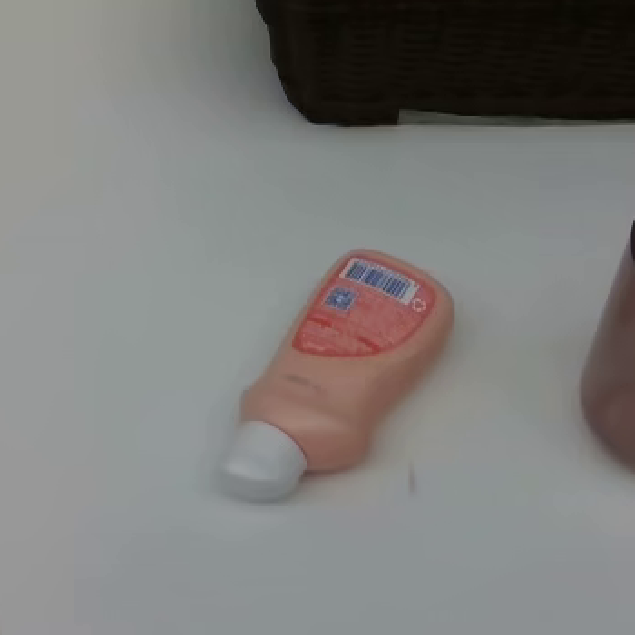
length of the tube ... 5 inches
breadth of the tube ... 2 inches
